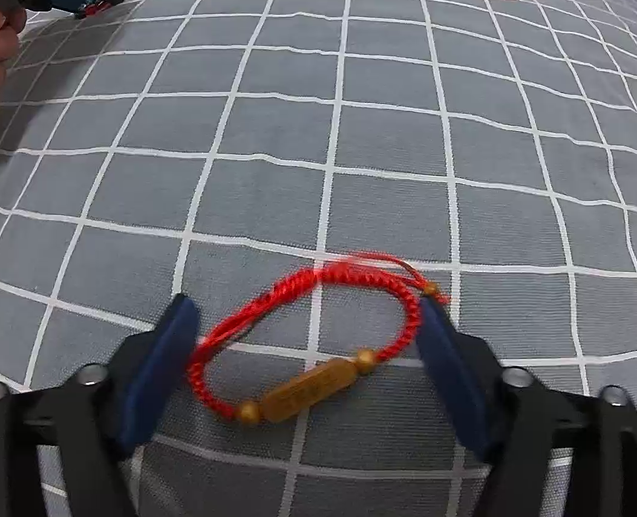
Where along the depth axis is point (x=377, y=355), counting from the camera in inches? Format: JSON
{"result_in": 4.4}
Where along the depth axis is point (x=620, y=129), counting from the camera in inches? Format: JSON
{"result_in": 6.1}
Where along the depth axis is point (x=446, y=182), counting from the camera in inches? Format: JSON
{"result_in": 5.6}
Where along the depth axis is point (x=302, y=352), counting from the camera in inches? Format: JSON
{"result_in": 4.5}
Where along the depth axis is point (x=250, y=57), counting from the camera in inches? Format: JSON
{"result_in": 6.7}
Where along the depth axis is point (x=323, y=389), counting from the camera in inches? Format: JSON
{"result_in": 4.1}
